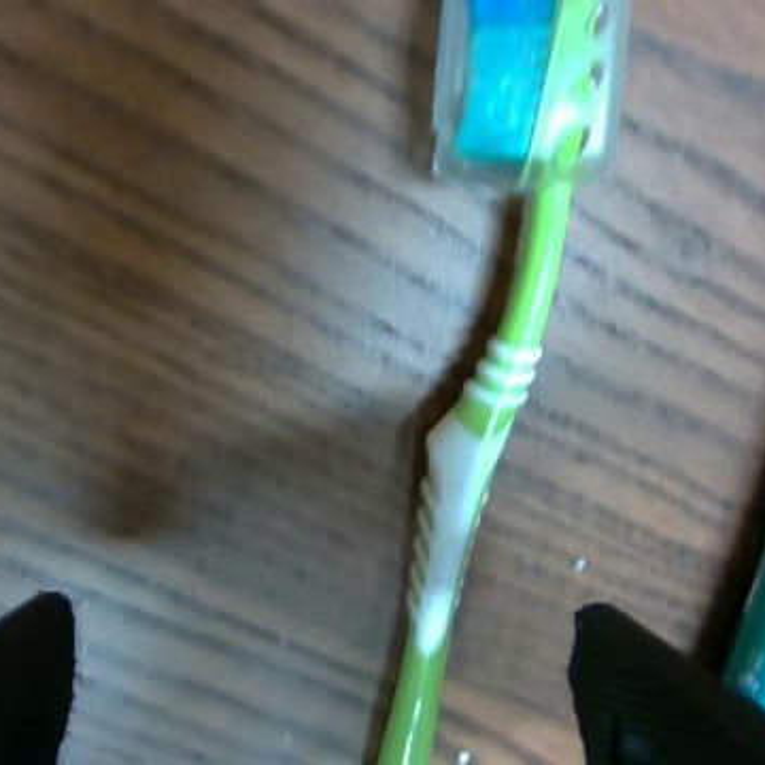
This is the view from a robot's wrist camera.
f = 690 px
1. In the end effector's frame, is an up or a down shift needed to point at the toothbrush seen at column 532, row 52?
Up
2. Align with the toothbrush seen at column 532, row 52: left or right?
Right
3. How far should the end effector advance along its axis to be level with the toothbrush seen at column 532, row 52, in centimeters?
Around 3.0 centimeters
